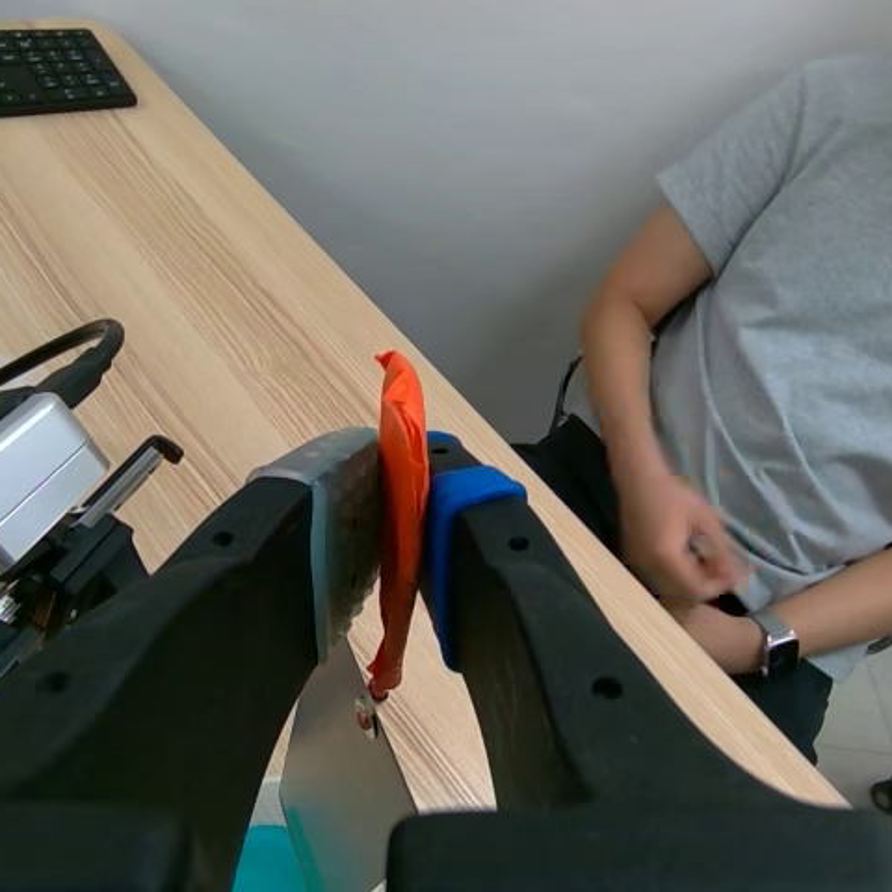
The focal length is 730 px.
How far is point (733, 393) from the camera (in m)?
0.731
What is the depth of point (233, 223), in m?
0.646
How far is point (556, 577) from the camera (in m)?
0.083
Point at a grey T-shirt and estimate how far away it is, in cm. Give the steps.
Position in the image: (850, 380)
Edge pixels: (849, 58), (849, 562)
Size in pixels = 562 - 58 = 504 px
Real size ≈ 49.6 cm
Depth = focal length · real size / size in pixels = 730 · 49.6 / 504 = 71.8 cm
